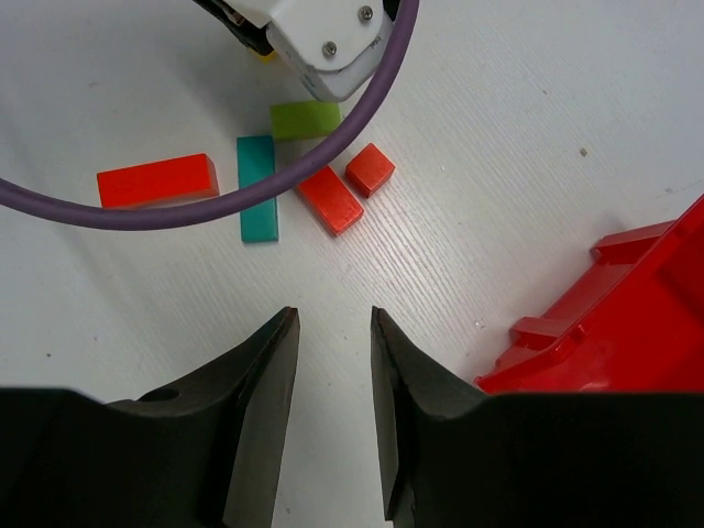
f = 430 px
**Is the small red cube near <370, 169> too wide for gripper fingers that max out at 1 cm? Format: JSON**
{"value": true}

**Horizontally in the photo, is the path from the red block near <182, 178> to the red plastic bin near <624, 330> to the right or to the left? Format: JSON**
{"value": "right"}

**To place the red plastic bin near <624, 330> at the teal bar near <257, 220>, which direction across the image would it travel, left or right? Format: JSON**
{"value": "left"}

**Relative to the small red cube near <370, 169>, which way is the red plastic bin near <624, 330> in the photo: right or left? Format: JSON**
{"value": "right"}

